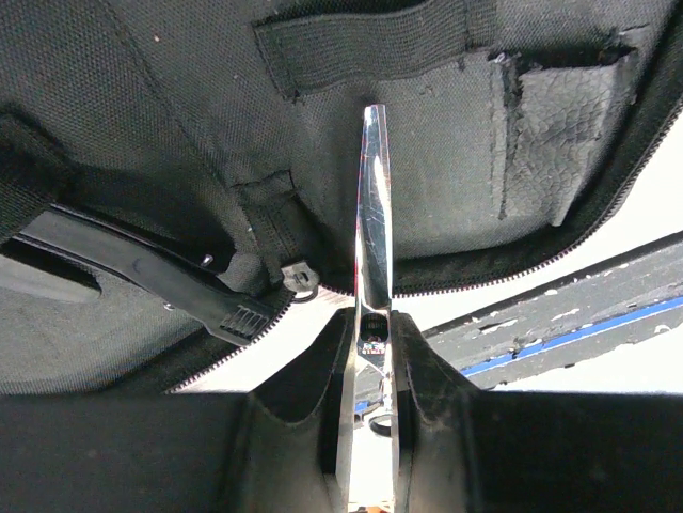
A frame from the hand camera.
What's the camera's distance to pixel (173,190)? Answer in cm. Close to 11 centimetres.
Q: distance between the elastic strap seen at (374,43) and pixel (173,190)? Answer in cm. approx 6 centimetres
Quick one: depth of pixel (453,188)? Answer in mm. I'd say 121 millimetres.
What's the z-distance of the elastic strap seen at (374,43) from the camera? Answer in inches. Roughly 3 inches from the viewpoint.
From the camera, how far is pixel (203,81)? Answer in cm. Maybe 9 centimetres.
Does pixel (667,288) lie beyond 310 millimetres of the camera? no
